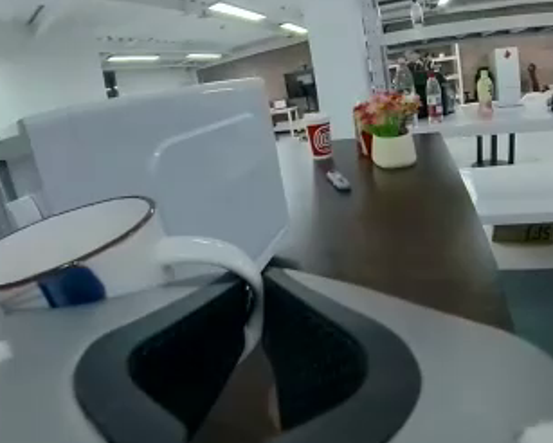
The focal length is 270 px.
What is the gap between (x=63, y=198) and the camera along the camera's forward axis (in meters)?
0.13

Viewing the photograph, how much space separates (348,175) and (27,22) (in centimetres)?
405.6

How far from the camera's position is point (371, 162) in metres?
0.69

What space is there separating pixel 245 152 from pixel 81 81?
4.01 metres

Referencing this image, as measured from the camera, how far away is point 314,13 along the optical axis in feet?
2.83

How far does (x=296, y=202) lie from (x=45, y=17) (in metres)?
3.54

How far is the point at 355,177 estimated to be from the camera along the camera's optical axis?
0.62 meters

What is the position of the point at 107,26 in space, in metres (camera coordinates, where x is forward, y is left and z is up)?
(2.879, 2.539, 2.741)

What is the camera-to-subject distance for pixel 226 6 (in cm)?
247.6

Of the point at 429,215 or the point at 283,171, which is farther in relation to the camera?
the point at 283,171

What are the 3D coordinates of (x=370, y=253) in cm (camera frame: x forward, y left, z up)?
(37.7, -12.8, -4.6)

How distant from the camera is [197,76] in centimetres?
457.7

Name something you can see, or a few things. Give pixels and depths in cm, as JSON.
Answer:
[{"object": "potted plant", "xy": [389, 143], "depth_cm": 60.0}]

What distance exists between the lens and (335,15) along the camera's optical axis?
2.746 feet

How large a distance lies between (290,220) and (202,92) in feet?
1.08

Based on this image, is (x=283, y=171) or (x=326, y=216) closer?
(x=326, y=216)

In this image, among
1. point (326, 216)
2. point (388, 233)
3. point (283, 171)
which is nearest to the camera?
point (388, 233)

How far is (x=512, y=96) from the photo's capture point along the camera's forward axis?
12.406 ft
